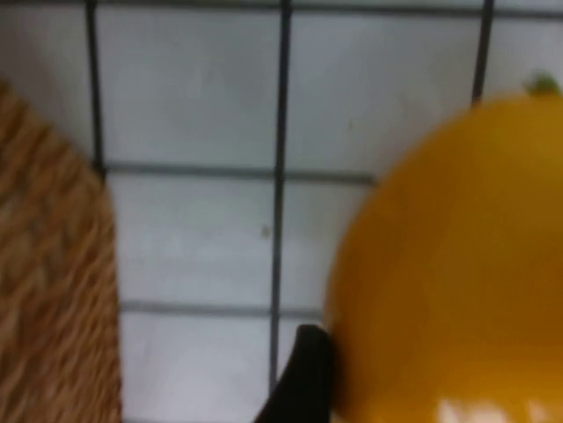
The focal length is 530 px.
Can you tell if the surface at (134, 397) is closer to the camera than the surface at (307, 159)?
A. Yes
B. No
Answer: B
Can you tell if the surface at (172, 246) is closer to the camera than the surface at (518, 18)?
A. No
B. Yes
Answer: A
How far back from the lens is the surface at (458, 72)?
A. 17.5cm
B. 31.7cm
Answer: A
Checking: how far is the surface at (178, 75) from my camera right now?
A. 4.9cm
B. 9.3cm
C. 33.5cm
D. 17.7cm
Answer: D
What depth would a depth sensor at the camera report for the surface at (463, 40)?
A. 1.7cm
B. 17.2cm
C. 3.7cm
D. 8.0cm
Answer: B
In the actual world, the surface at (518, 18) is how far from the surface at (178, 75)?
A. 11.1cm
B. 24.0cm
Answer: A
